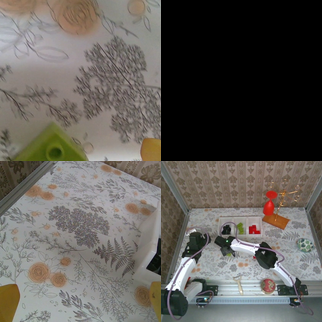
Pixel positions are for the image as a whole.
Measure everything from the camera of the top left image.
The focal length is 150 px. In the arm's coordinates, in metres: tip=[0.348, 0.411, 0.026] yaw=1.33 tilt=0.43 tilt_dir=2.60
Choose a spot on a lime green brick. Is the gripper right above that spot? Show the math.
Lime green brick: at (46, 159)
Spot straight below the gripper: (67, 146)
Offset right in the image ≈ -0.012 m
Offset up in the image ≈ -0.002 m
Image right, in the arm's axes = (cos(yaw), sin(yaw)) = (cos(1.33), sin(1.33)) = (0.238, 0.971)
Image up, in the arm's axes = (-sin(yaw), cos(yaw)) = (-0.971, 0.238)
Move = offset right × image right + offset up × image up = -0.012 × (0.238, 0.971) + (-0.002) × (-0.971, 0.238) = (-0.001, -0.012) m
Target = tip + move = (0.348, 0.411) + (-0.001, -0.012) = (0.347, 0.399) m
Length of the move = √((-0.001)² + (-0.012)²) = 0.012 m
Lined up (within 0.02 m)? 0.012 < 0.02, so yes
